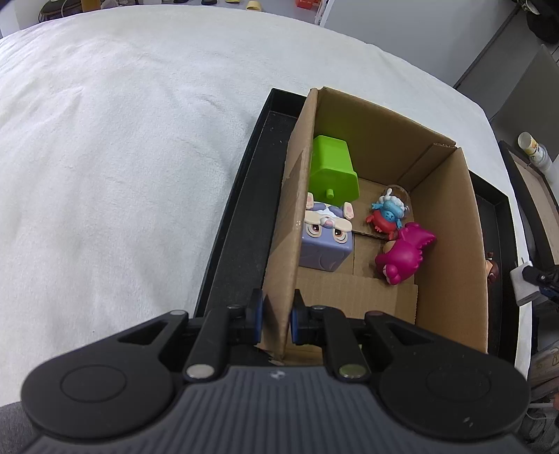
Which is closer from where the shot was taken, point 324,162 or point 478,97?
point 324,162

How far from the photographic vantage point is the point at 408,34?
3.175ft

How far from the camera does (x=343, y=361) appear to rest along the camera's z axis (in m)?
0.063

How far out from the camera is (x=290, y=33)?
15.18 inches

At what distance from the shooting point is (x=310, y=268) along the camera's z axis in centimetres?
20.6

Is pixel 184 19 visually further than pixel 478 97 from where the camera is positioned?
No

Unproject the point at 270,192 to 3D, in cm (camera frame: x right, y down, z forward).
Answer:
(-0.5, -3.8, 23.8)

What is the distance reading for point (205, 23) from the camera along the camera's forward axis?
0.359 metres

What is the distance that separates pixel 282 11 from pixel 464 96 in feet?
4.999

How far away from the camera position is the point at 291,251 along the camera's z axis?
0.450 ft

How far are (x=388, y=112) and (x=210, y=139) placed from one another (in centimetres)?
17.3

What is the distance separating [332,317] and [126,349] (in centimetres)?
7.2

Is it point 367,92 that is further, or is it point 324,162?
point 367,92

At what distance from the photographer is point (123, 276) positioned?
0.604ft

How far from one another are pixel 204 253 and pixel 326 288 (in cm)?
10.2

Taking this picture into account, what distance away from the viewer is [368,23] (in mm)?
991

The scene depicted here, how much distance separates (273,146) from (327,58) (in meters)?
0.255

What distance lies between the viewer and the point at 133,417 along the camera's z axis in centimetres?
3.7

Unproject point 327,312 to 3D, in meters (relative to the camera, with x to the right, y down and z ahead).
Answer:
(0.020, 0.031, 0.100)

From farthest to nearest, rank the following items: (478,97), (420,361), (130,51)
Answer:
(478,97)
(130,51)
(420,361)

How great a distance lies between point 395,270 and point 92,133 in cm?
34.2

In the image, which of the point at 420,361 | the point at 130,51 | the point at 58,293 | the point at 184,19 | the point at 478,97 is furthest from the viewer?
the point at 478,97

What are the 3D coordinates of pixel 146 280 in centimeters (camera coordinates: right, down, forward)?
(-10.3, 3.7, 18.7)
